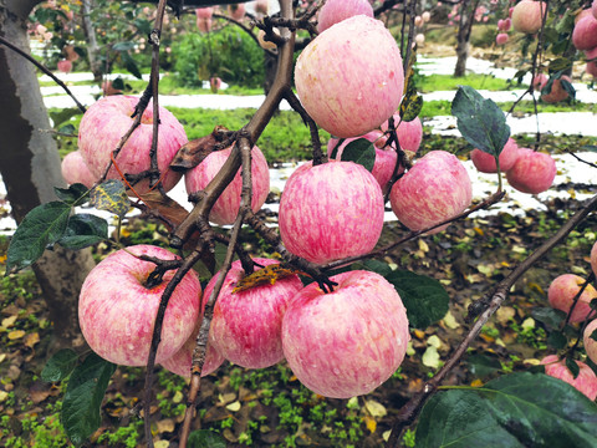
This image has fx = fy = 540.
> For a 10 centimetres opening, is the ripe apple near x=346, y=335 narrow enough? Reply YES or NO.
YES
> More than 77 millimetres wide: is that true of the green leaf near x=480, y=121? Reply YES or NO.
NO
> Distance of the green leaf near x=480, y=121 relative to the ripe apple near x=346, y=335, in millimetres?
Around 221 millimetres.
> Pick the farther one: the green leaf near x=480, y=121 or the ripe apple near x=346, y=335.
The green leaf is the farther one.
